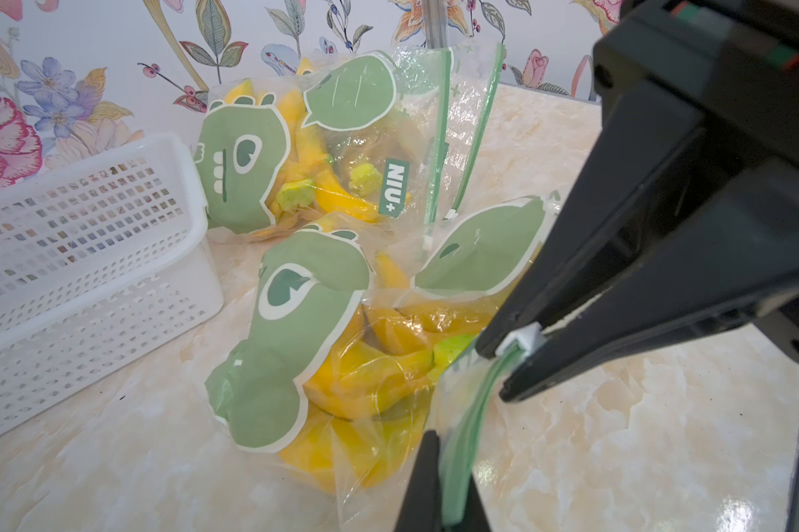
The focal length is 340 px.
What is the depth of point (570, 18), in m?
0.589
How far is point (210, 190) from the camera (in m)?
0.362
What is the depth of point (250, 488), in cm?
25.3
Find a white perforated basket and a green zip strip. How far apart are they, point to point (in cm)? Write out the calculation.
White perforated basket: pixel (43, 261), depth: about 40.8 cm
Green zip strip: pixel (499, 59), depth: about 44.4 cm
Offset across the image: about 61.1 cm
Depth offset = 44.4 - 40.8 = 3.6 cm
Distance = sqrt(offset across the image^2 + depth offset^2) = sqrt(61.1^2 + 3.6^2) = 61.2 cm
